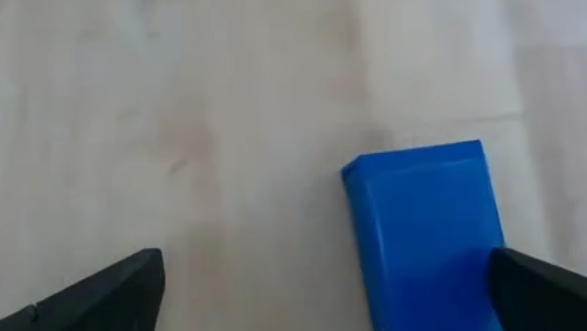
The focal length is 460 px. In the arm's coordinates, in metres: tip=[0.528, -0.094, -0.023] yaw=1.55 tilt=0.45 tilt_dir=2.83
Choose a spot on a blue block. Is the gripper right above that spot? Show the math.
Blue block: pixel (432, 265)
Going straight down, the gripper lands at: (311, 259)
Gap right in the image ≈ 0.025 m
Gap up in the image ≈ 0.000 m
Image right, in the arm's axes = (cos(yaw), sin(yaw)) = (cos(1.55), sin(1.55)) = (0.021, 1.000)
Image up, in the arm's axes = (-sin(yaw), cos(yaw)) = (-1.000, 0.021)
Move = gap right × image right + gap up × image up = 0.025 × (0.021, 1.000) + 0.000 × (-1.000, 0.021) = (0.001, 0.025) m
New position = tip + move = (0.528, -0.094) + (0.001, 0.025) = (0.529, -0.069) m
Length of the move = √(0.001² + 0.025²) = 0.025 m
Lined up (within 0.02 m)? 0.025 ≥ 0.02, so no
